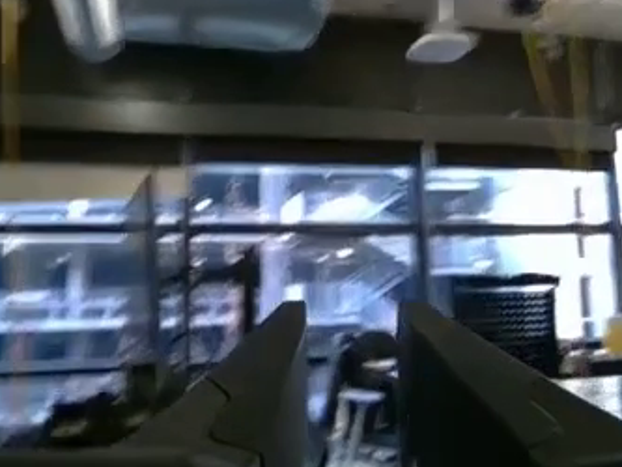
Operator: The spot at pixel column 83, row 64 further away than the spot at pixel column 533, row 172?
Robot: No.
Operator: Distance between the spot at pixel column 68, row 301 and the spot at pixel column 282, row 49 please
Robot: Around 6.5 ft.
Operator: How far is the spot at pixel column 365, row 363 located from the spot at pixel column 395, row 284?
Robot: Around 2.3 ft.
